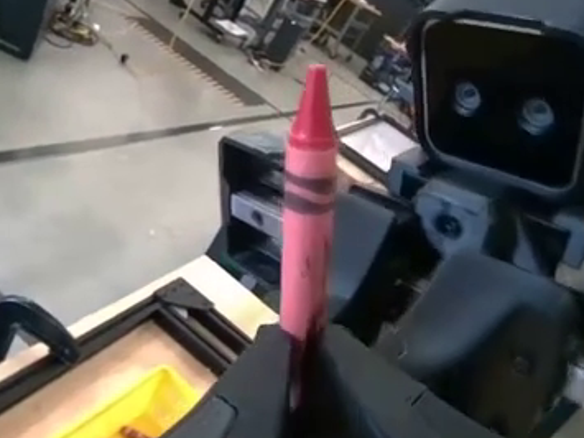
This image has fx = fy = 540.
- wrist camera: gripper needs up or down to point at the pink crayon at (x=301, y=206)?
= up
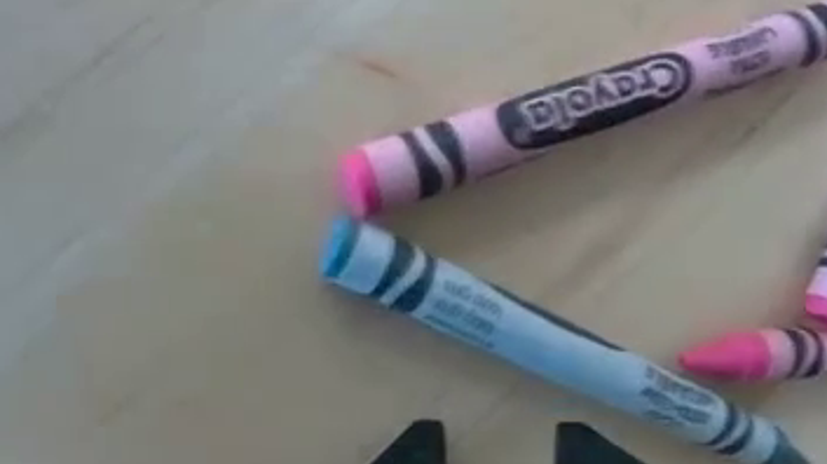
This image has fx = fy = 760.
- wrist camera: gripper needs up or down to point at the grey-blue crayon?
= up
